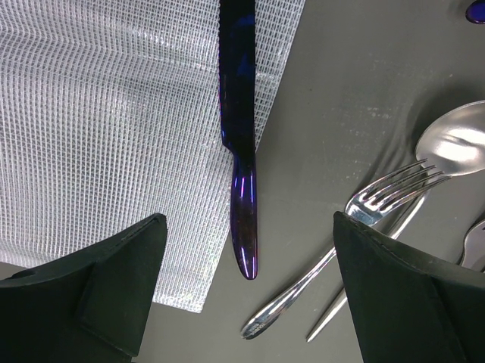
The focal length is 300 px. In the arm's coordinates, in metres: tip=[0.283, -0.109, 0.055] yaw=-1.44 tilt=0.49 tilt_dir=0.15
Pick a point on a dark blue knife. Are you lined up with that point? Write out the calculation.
Dark blue knife: at (241, 151)
Spot straight below the gripper: (249, 190)
Error right in the picture ~ -0.005 m
Error up in the picture ~ 0.026 m
Picture right, in the arm's axes = (cos(yaw), sin(yaw)) = (cos(-1.44), sin(-1.44)) = (0.130, -0.991)
Picture up, in the arm's axes = (-sin(yaw), cos(yaw)) = (0.991, 0.130)
Move = error right * picture right + error up * picture up = -0.005 * (0.130, -0.991) + 0.026 * (0.991, 0.130) = (0.025, 0.008) m
Goal = tip + move = (0.283, -0.109) + (0.025, 0.008) = (0.308, -0.101) m
Distance to move = sqrt(0.025**2 + 0.008**2) = 0.026 m
Lined up (within 0.02 m)? 0.026 >= 0.02, so no
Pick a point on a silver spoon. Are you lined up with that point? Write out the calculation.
Silver spoon: at (455, 144)
Spot straight below the gripper: (249, 190)
Error right in the picture ~ 0.108 m
Error up in the picture ~ 0.034 m
Picture right, in the arm's axes = (cos(yaw), sin(yaw)) = (cos(-1.44), sin(-1.44)) = (0.130, -0.991)
Picture up, in the arm's axes = (-sin(yaw), cos(yaw)) = (0.991, 0.130)
Move = error right * picture right + error up * picture up = 0.108 * (0.130, -0.991) + 0.034 * (0.991, 0.130) = (0.048, -0.103) m
Goal = tip + move = (0.283, -0.109) + (0.048, -0.103) = (0.331, -0.212) m
Distance to move = sqrt(0.048**2 + (-0.103)**2) = 0.114 m
Lined up (within 0.02 m)? 0.114 >= 0.02, so no
